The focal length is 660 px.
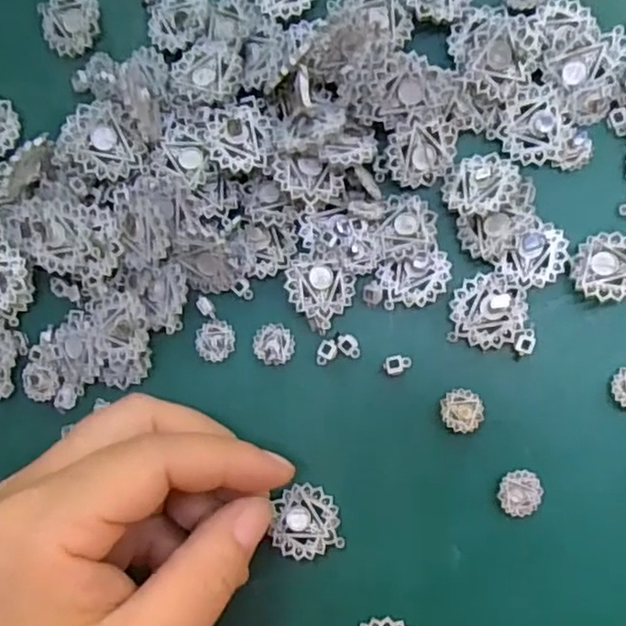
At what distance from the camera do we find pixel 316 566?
0.209 m

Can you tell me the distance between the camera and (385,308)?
0.219 meters

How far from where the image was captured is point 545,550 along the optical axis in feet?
0.669

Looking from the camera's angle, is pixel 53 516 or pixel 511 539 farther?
pixel 511 539

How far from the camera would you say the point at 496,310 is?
8.33 inches

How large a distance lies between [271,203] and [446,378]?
8.3cm

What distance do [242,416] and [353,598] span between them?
70 millimetres

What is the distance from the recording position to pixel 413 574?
0.208 meters

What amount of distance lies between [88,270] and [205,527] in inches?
3.70

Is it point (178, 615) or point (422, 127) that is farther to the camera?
point (422, 127)

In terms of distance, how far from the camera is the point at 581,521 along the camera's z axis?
0.204 meters

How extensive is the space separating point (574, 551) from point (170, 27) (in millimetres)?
220

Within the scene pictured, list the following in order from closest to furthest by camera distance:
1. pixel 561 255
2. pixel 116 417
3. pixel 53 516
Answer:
pixel 53 516 → pixel 116 417 → pixel 561 255

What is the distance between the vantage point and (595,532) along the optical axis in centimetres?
20.3

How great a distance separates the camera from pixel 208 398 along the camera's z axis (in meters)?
0.223

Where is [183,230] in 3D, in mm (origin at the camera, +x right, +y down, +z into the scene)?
(-42, -26, 217)

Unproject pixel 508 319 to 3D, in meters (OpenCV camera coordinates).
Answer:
(0.062, 0.003, 0.212)

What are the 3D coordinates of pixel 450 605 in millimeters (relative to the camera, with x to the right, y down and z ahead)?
(44, 94, 204)

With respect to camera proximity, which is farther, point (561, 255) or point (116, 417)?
point (561, 255)

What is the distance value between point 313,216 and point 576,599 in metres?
0.148

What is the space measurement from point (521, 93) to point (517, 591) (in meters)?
0.158

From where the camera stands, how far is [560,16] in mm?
223

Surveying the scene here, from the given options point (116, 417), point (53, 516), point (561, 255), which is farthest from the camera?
point (561, 255)
